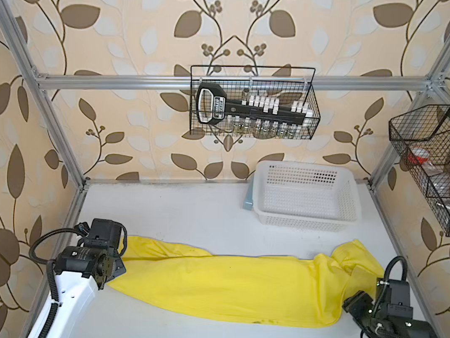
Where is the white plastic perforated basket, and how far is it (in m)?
(285, 194), 1.190 m
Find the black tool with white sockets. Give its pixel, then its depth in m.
(213, 104), 0.863 m
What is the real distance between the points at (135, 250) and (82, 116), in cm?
48.6
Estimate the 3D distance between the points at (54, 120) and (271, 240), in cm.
83.9
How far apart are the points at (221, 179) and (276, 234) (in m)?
0.34
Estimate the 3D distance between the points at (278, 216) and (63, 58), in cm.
81.1
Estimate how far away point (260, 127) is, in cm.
90.0
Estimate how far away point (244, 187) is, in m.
1.22
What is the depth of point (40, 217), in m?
1.01
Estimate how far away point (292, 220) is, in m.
1.02
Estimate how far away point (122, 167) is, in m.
1.21
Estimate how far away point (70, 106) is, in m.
1.02
